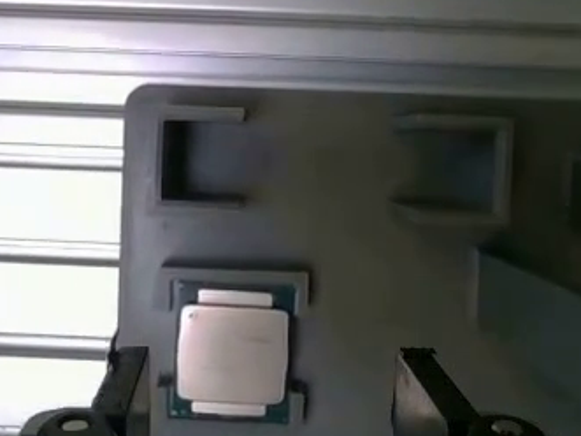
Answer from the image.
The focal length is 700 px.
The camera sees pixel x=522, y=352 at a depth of 24 cm.
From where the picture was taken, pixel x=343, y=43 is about 28 cm away.
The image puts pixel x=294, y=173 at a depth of 28 cm.
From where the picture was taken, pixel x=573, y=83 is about 29 cm away.
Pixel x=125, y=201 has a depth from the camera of 28 cm.
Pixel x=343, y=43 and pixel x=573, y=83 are 10 cm apart.
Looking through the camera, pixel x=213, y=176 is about 28 cm away.
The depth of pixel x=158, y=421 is 28 cm.
